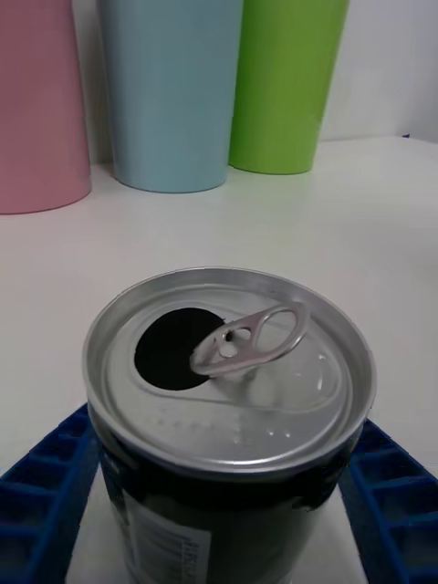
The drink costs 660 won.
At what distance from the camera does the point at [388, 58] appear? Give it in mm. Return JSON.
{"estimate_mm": 694}
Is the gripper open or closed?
Open, around the can
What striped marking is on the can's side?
Barcode
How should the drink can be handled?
Keep it upright and grip it gently, since it is open and could spill or dent.
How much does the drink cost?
660 won
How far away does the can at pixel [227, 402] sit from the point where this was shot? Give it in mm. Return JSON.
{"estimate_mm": 60}
